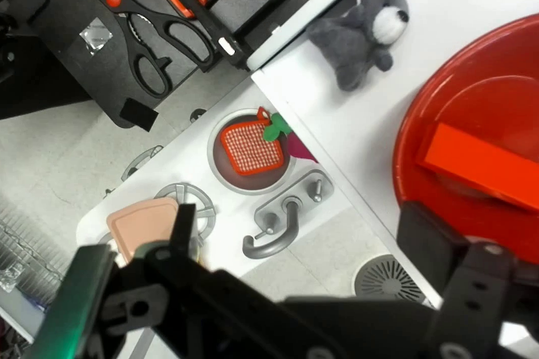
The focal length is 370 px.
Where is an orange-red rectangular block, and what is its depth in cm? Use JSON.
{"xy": [497, 172], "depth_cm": 24.5}
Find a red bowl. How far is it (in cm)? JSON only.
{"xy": [488, 94], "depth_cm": 25.4}
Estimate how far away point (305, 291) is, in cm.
124.7
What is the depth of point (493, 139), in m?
0.260
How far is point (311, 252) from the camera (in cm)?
119.1
